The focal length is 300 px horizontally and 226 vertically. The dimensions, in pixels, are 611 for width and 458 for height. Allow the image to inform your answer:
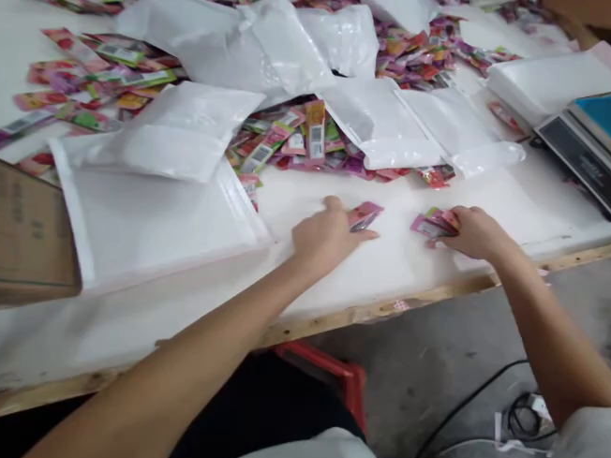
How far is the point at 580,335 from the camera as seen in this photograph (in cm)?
24.8

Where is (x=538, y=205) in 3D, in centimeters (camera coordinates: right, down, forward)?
(38.4, -5.3, 42.1)

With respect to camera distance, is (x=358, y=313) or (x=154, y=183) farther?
(x=154, y=183)

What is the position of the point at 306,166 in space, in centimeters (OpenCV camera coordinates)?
(0.3, -11.6, 42.3)

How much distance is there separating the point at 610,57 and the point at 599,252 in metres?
0.503

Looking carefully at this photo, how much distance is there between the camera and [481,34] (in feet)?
1.938

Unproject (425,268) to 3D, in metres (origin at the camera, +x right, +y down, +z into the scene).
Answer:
(0.162, 0.071, 0.379)

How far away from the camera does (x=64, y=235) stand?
393mm

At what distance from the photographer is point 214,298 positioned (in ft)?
1.216

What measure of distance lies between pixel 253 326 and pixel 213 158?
249mm

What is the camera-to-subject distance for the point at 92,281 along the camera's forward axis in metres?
0.374

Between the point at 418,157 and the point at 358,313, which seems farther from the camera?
the point at 418,157

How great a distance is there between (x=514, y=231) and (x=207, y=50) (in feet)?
1.780

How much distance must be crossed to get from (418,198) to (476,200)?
0.102 meters

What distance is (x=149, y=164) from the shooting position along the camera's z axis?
373 millimetres

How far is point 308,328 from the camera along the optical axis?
33.5 centimetres

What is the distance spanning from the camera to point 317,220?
357mm

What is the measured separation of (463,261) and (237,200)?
1.078 ft

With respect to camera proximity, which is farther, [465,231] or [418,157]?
[418,157]

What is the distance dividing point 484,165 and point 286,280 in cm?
39.3

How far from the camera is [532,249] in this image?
0.395 m
